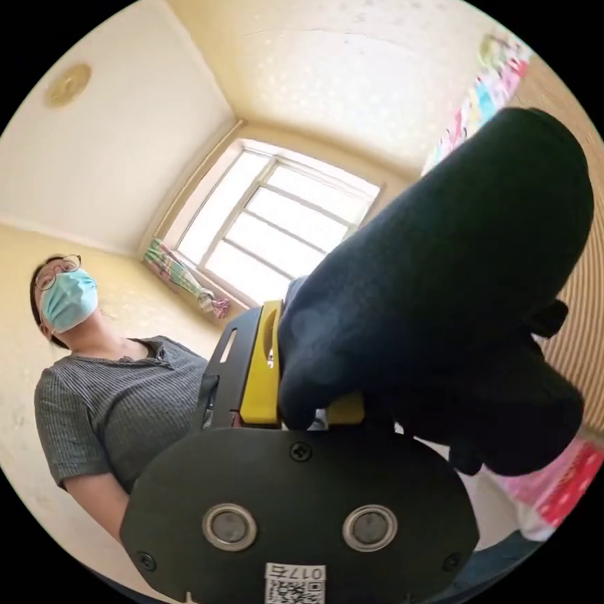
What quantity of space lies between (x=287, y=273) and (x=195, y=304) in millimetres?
1270

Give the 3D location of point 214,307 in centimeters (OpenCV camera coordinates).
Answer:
(-106.9, 6.6, 220.9)

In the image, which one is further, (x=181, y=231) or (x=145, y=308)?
(x=181, y=231)

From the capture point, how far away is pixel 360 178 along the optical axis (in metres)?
2.11

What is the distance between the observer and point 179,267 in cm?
232.0

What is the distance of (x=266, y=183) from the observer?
2.57 m

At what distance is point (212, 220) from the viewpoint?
2704 millimetres

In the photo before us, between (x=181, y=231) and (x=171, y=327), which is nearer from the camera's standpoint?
(x=171, y=327)

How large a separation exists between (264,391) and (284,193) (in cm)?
293.0

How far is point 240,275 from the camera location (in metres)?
2.53

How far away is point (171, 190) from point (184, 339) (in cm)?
240.6

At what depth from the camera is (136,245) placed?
2356mm

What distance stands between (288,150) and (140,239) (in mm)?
2678

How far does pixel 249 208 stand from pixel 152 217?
1618mm

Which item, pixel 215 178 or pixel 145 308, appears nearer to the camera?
pixel 145 308

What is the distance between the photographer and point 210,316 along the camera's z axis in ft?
7.43

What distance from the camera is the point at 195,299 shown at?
7.518ft

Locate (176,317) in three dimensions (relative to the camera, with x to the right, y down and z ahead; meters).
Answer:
(-1.432, 0.178, 1.930)

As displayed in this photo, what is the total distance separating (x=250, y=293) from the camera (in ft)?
8.12

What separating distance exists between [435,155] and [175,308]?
313.5 cm

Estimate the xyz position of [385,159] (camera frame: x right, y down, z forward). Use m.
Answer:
(1.034, -1.760, 1.873)
